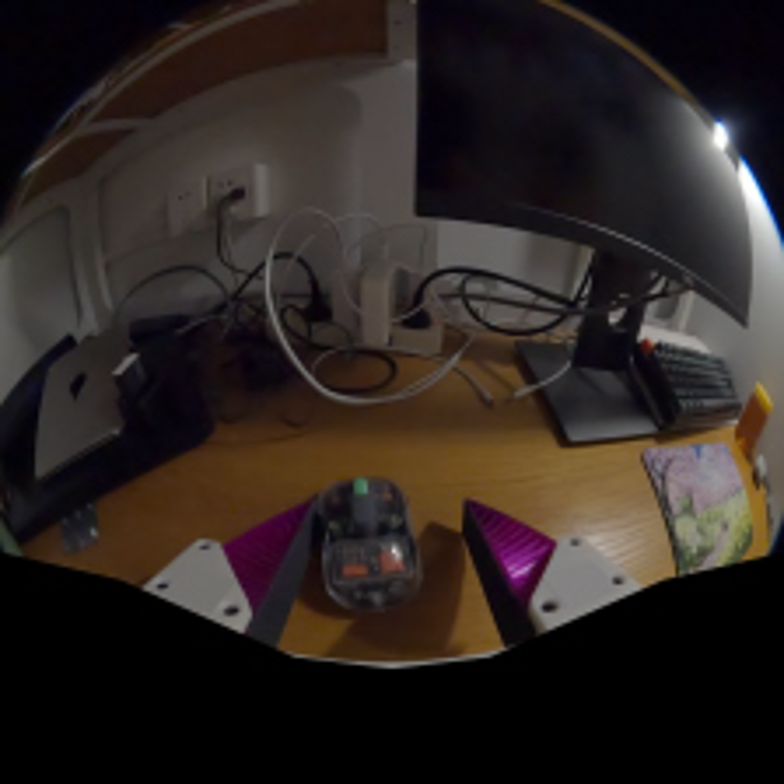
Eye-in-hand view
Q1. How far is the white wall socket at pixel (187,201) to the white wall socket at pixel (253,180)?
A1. 121 mm

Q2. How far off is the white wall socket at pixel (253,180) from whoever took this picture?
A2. 314 mm

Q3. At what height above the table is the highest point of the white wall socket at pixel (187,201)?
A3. 253 mm

